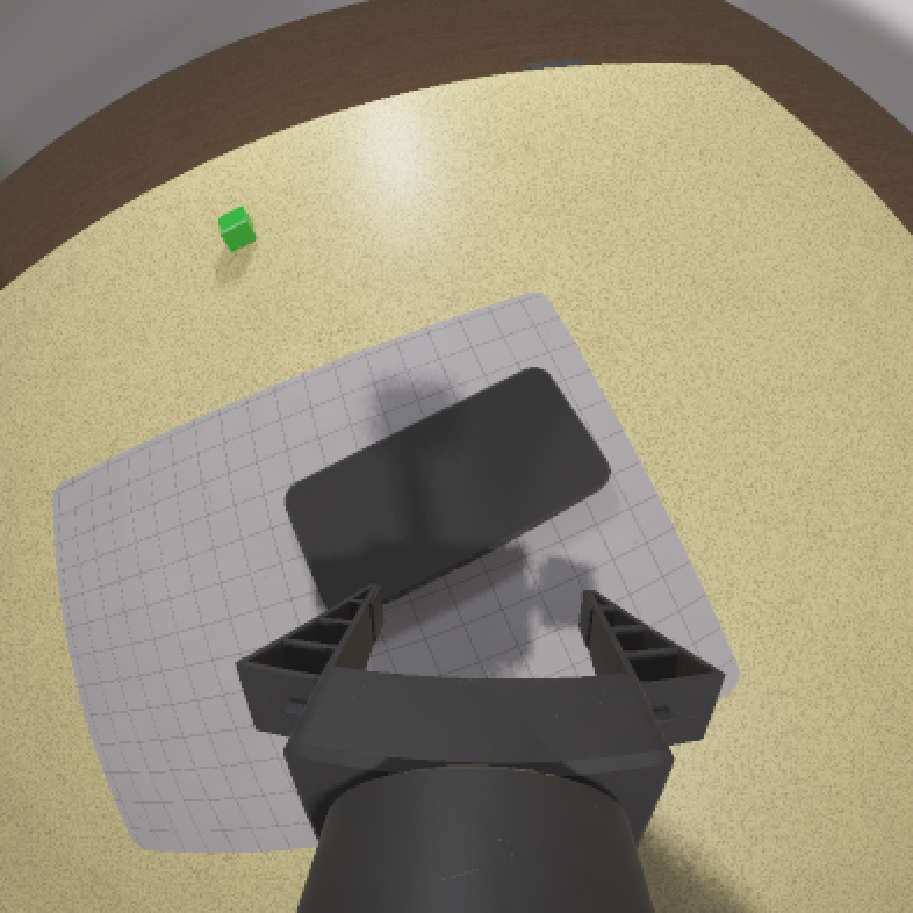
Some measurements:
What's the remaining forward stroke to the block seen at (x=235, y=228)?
14 centimetres from the fingertips.
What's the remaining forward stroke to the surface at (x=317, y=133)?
24 centimetres from the fingertips.
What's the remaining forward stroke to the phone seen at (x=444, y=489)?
6 centimetres from the fingertips.
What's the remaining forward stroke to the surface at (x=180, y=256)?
16 centimetres from the fingertips.
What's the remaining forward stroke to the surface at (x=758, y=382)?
10 centimetres from the fingertips.
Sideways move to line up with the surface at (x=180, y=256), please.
From here, 25 centimetres left.
